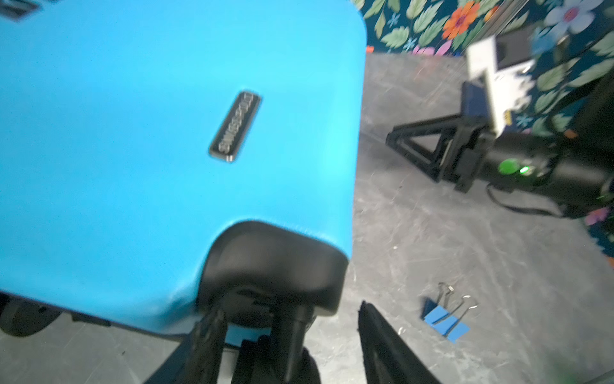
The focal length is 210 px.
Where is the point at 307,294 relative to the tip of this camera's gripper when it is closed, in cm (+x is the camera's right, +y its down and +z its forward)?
(0.7, -0.6, 0.8)

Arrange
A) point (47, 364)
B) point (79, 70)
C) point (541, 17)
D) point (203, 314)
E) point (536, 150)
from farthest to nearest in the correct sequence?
point (541, 17) > point (47, 364) > point (536, 150) > point (79, 70) > point (203, 314)

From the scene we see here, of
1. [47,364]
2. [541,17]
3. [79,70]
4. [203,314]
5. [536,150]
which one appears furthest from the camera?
[541,17]

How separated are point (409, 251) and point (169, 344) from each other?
368 millimetres

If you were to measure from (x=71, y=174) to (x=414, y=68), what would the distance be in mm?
722

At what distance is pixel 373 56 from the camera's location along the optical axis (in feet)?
1.886

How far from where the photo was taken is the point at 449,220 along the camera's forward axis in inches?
15.80

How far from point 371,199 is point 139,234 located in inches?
14.08

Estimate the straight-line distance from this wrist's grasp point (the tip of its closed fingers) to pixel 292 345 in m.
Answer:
0.019

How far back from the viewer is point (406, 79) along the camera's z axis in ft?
1.829

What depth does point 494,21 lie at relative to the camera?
0.596 meters

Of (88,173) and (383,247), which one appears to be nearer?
(88,173)

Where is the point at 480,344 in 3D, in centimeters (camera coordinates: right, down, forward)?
(27.8, 21.0, 31.9)

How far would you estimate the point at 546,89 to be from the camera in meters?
0.530

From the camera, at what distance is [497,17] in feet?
1.930

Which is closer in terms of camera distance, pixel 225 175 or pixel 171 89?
pixel 225 175

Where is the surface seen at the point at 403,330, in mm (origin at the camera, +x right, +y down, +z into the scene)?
(156, 184, 308)

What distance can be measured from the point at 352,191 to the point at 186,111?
0.114m

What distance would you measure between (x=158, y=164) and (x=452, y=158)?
272mm

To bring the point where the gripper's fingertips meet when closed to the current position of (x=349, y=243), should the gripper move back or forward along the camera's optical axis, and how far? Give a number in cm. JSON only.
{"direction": "forward", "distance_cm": 2.5}

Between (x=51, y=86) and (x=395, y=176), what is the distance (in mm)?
452

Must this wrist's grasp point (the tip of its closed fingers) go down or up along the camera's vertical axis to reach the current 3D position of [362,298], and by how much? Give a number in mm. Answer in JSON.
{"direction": "down", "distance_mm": 94}

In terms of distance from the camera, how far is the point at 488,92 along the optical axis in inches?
8.48

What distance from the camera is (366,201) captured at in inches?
15.20

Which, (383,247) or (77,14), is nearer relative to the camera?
(77,14)

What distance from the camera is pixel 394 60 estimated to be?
1.917 feet

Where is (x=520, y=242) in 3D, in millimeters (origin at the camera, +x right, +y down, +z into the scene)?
(433, 86, 409)
